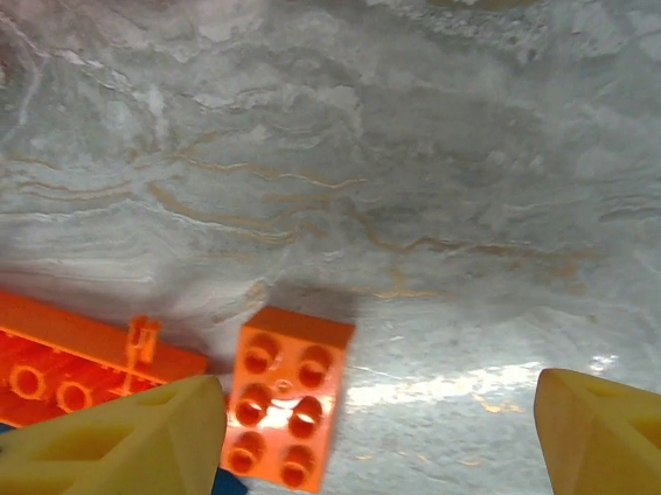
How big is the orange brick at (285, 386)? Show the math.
True span ≈ 5.1 cm
Opposite edges: (266, 479), (301, 314)
Span in pixels = √((301 − 266)² + (479 − 314)²) = 169 px
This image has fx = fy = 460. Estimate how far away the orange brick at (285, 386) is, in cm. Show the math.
Depth = focal length × true span / span in pixels = 460 × 5.1 / 169 = 13.9 cm
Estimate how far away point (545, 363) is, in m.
0.142
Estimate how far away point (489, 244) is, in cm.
13.9
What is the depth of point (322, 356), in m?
0.129
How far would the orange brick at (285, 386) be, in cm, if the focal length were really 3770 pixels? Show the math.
Depth = focal length × true span / span in pixels = 3770 × 5.1 / 169 = 113.8 cm
